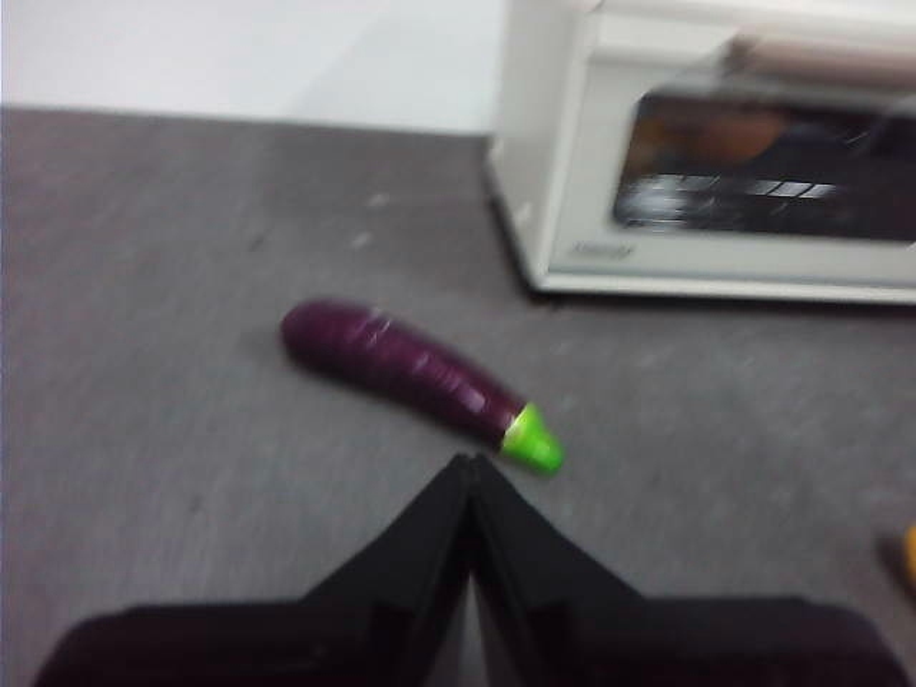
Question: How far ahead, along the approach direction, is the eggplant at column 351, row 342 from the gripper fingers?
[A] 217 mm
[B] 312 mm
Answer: A

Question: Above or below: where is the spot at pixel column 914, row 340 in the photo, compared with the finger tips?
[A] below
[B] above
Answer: B

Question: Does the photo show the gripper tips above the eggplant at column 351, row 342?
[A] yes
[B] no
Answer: B

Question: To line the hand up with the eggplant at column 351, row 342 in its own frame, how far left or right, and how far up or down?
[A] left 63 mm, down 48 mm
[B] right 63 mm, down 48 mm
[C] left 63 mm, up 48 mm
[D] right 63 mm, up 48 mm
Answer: A

